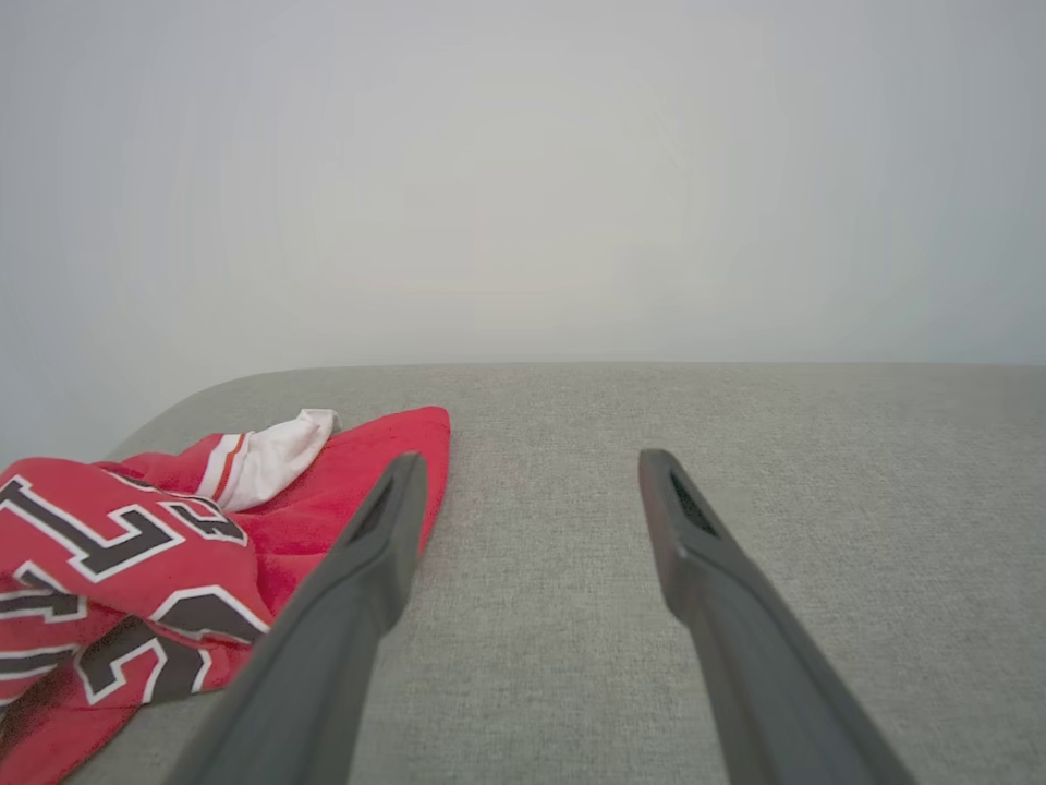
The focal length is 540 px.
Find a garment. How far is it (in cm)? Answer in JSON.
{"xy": [81, 603], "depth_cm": 17.5}
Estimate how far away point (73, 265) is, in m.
0.579
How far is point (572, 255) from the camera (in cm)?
57.5
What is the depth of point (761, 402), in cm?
37.1
